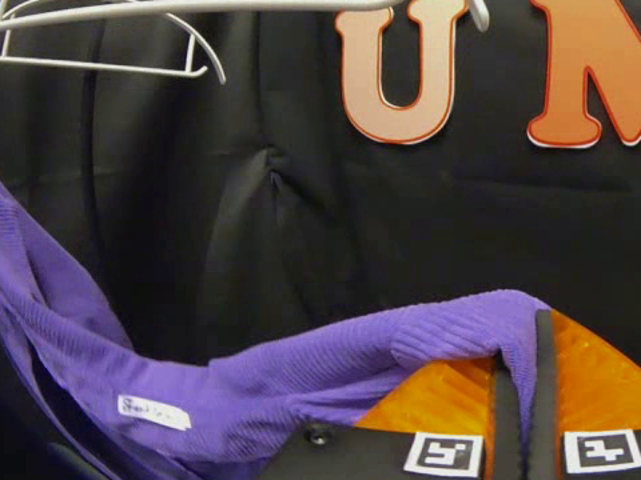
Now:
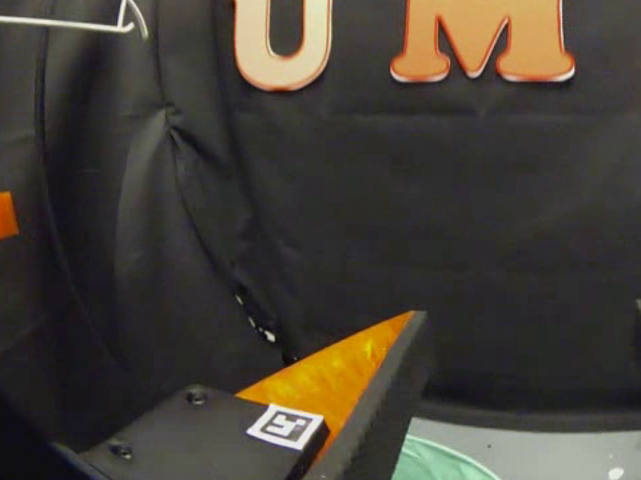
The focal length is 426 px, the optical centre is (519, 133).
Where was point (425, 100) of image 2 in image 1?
[567, 170]
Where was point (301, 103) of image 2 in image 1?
[418, 161]
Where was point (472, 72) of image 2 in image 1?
[628, 140]
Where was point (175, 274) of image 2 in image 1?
[263, 322]
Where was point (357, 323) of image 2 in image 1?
hidden
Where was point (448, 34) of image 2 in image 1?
[599, 90]
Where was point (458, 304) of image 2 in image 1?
hidden
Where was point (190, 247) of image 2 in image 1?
[284, 295]
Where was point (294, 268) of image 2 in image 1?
hidden
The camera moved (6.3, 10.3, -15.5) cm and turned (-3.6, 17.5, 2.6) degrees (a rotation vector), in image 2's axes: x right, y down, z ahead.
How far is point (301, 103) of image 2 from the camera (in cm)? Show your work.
In image 1: (418, 161)
Lens distortion: too large to triangulate
Depth by eye ≈ 87.3 cm
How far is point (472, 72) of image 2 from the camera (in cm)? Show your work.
In image 1: (628, 140)
Lens distortion: too large to triangulate
Depth by eye ≈ 84.0 cm
